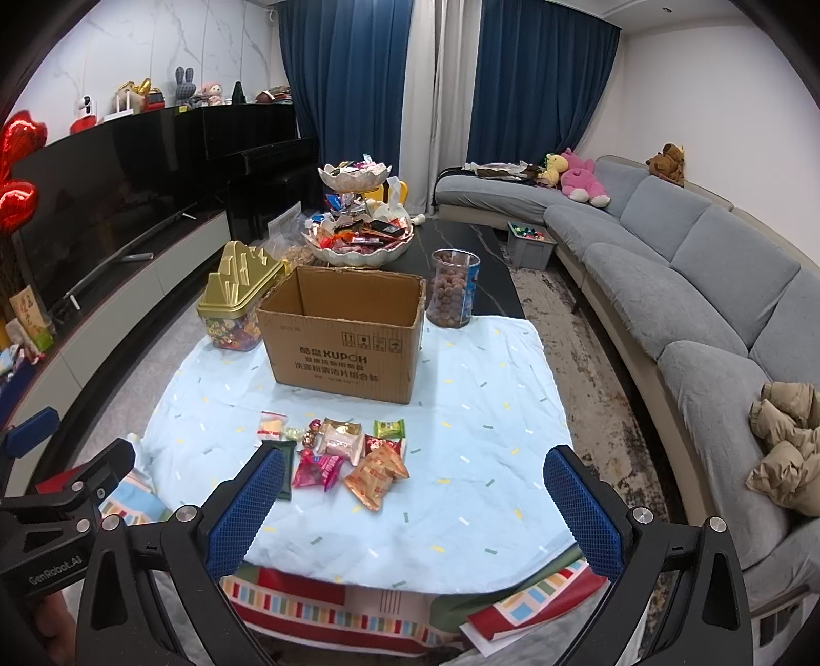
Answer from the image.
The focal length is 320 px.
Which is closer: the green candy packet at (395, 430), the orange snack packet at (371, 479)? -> The orange snack packet.
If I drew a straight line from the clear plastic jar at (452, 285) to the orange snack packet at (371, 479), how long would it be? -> About 39.6 centimetres.
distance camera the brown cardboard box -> About 40.9 centimetres.
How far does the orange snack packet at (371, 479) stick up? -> About 4.0 centimetres.
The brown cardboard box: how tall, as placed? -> About 15.1 centimetres.
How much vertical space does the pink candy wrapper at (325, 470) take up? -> About 3.2 centimetres.
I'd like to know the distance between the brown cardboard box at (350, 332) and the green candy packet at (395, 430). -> About 15.2 centimetres.
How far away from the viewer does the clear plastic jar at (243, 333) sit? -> About 55.1 centimetres.
